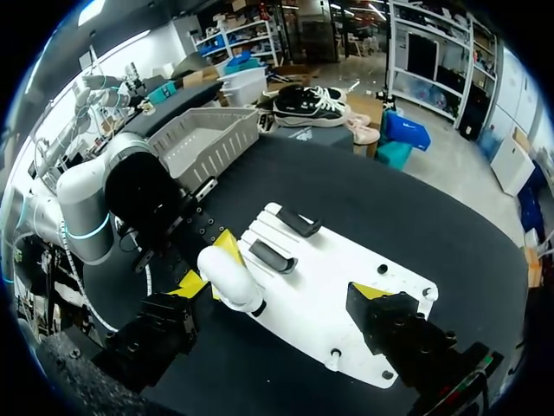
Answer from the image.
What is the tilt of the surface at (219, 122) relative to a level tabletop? Approximately 84 deg
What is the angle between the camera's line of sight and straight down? Approximately 37 deg
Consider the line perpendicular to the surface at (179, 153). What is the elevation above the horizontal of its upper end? Approximately 89 deg
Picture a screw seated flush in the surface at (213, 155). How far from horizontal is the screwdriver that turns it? Approximately 8 deg
